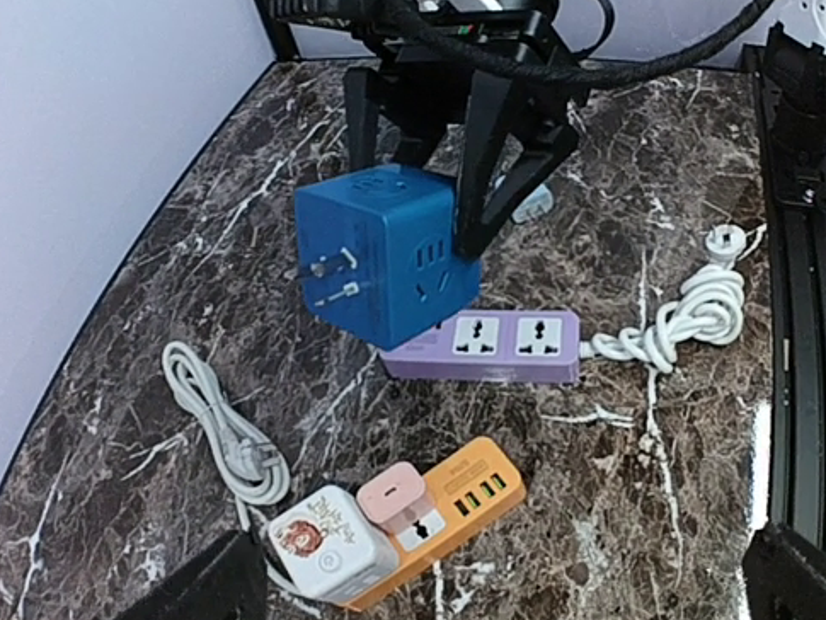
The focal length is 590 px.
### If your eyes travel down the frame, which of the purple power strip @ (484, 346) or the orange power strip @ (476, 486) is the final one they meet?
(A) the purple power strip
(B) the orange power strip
(B) the orange power strip

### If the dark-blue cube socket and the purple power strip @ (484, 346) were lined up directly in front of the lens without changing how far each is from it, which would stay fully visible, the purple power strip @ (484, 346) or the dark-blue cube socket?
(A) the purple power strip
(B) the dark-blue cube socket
(B) the dark-blue cube socket

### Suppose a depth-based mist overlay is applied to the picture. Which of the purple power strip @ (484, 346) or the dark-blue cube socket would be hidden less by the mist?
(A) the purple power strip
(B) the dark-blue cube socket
(B) the dark-blue cube socket

